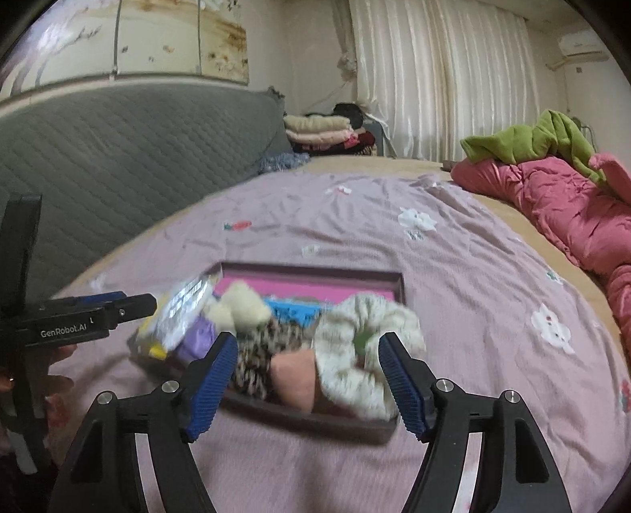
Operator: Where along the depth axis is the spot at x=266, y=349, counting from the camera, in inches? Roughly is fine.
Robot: Looks like 8 in.
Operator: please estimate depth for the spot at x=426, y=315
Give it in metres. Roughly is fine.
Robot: The depth is 0.28 m.
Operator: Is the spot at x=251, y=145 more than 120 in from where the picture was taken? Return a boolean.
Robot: false
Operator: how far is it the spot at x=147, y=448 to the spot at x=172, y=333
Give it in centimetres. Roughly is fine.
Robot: The distance is about 13 cm.
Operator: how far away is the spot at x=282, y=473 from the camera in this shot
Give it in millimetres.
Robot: It's 136 mm away.
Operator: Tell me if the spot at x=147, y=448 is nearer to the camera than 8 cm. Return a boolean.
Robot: false
